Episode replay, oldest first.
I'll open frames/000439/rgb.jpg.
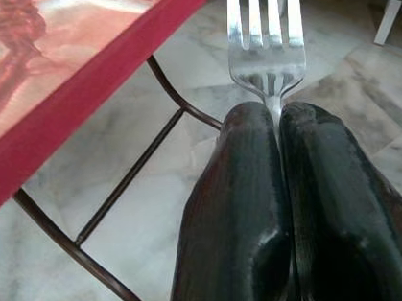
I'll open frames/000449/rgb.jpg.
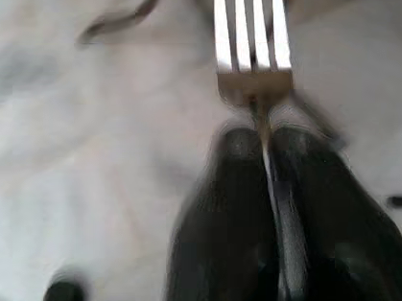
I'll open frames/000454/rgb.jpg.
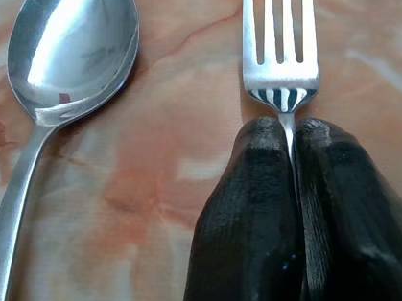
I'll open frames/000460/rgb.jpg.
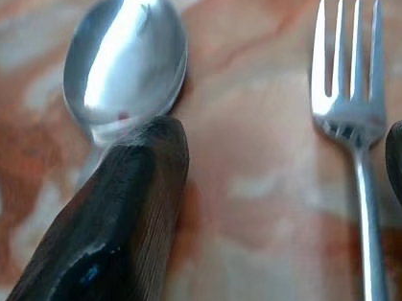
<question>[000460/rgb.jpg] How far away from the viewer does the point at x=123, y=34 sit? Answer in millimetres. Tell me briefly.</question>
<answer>Estimated at 130 mm.</answer>
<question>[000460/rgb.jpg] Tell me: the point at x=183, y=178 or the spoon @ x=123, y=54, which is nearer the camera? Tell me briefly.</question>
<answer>The point at x=183, y=178 sits closer.</answer>
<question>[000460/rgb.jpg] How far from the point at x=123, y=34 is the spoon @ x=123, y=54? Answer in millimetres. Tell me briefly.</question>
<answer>About 8 mm, straight-line.</answer>
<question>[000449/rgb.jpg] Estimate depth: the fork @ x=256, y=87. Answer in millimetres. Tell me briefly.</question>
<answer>Looks like 110 mm.</answer>
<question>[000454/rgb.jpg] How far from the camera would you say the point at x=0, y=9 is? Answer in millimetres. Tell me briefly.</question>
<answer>About 152 mm.</answer>
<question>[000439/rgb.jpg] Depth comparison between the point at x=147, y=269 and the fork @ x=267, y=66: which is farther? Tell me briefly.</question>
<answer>The point at x=147, y=269 sits farther back.</answer>
